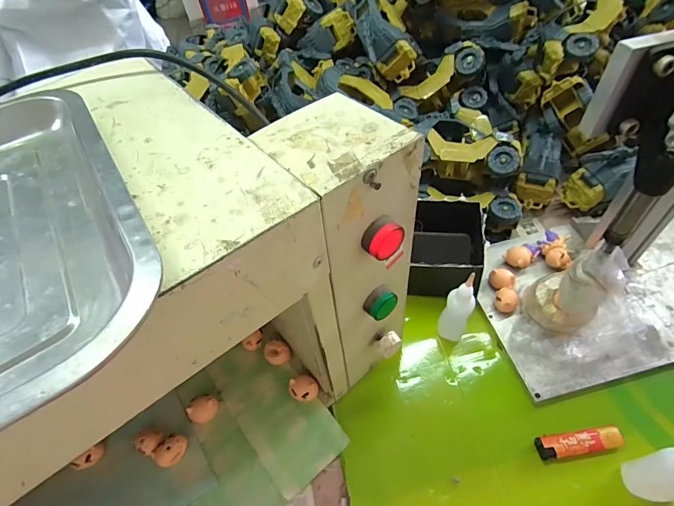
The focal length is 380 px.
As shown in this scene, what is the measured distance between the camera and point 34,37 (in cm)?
66.9

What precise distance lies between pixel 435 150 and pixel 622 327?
303mm

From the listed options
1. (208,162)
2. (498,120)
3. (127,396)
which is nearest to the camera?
(127,396)

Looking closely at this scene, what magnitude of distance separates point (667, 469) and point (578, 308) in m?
0.14

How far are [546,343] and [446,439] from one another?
0.15 m

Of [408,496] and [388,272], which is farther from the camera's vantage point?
[408,496]

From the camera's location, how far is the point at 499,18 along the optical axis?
21.26 inches

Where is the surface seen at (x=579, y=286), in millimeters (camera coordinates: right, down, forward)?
(231, 32, 360)

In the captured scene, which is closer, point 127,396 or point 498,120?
point 127,396

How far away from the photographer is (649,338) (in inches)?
16.42

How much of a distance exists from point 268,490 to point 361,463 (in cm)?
9.2

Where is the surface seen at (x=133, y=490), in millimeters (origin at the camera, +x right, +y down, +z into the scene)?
(-194, 227, 361)

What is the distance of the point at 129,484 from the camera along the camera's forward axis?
0.36m

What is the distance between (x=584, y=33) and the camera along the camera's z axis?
50.1cm

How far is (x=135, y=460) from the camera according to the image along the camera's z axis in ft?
1.23

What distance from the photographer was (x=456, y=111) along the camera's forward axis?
22.68 inches

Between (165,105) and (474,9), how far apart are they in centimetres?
51.1

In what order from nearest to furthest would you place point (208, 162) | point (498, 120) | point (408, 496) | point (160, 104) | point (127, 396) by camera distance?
point (127, 396), point (208, 162), point (160, 104), point (408, 496), point (498, 120)

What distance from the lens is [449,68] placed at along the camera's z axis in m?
0.56

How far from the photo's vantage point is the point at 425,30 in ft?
2.02

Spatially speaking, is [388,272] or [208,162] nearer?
[208,162]

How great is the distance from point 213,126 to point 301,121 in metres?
0.06

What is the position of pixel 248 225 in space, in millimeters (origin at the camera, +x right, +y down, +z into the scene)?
(-46, -14, 196)
